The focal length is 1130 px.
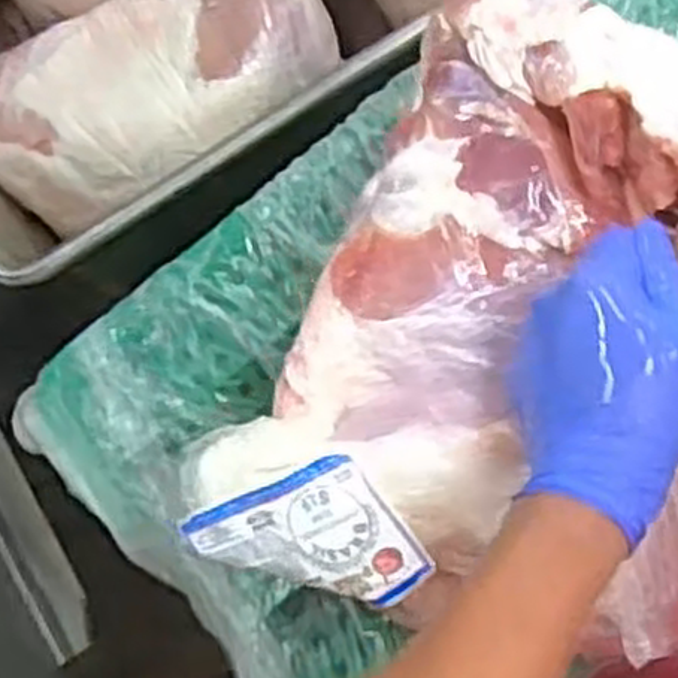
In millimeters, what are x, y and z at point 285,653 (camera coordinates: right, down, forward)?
(-30, 183, 688)

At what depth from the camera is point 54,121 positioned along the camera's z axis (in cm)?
89.9

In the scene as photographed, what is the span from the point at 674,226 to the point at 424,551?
7.82 inches

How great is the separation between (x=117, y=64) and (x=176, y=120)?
6.9 cm

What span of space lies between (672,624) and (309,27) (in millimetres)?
565

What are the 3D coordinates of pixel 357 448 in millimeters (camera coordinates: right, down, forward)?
(9, 49, 520)

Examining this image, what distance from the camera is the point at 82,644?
3.756 feet

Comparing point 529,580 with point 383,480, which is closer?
point 529,580

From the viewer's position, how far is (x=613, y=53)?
0.55 m

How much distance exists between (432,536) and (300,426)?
0.08m

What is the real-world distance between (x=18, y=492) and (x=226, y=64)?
0.52 metres

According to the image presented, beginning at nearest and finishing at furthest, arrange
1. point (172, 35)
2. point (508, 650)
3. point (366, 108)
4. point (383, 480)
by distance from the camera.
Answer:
point (508, 650) < point (383, 480) < point (366, 108) < point (172, 35)

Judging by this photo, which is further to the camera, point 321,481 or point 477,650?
point 321,481

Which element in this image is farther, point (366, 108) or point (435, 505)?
point (366, 108)

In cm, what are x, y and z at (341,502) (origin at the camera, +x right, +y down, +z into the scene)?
(0.2, 7.3, 51.9)

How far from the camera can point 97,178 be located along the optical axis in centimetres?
93.5

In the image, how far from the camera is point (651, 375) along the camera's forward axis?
0.46m

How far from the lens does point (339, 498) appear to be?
518 millimetres

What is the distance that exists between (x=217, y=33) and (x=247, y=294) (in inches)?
10.33

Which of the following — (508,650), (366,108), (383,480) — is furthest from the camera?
(366,108)

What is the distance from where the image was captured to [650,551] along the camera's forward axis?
1.722 ft

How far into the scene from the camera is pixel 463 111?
55.3 cm

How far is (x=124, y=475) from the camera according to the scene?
72.3 cm
